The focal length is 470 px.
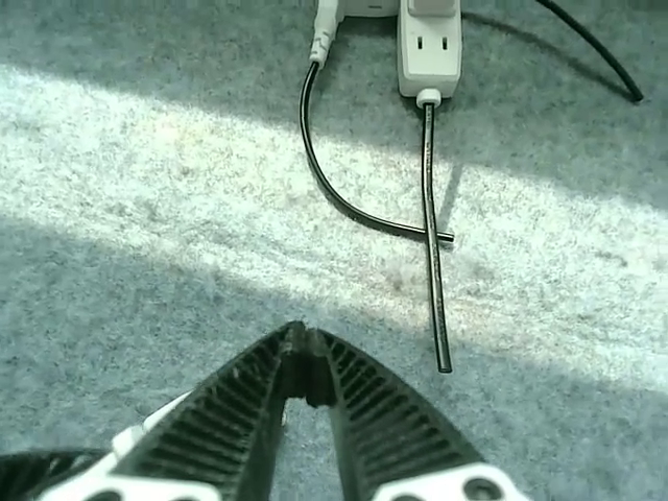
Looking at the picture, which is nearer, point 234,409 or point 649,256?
point 234,409

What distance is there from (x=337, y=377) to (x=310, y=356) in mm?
10

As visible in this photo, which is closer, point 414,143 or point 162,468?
point 162,468

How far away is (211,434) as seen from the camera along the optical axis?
0.085 m

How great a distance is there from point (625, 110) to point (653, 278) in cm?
7.8

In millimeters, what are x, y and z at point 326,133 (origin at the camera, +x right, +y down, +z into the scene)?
(-9, -53, 212)

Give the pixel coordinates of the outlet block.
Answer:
(430, 47)

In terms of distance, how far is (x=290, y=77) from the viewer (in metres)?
0.214

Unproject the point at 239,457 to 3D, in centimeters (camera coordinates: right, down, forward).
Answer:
(-1.8, 3.5, 8.1)

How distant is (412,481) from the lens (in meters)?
0.078

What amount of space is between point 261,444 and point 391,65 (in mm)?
183

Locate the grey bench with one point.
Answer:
(125, 188)

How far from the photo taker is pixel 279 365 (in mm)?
107

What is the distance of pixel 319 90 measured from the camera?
216mm

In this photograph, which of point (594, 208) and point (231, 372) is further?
point (594, 208)

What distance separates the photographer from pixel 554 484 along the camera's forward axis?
0.189m

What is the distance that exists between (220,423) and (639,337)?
18.6 centimetres

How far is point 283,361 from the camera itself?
0.109m

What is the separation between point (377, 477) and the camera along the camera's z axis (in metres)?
0.081
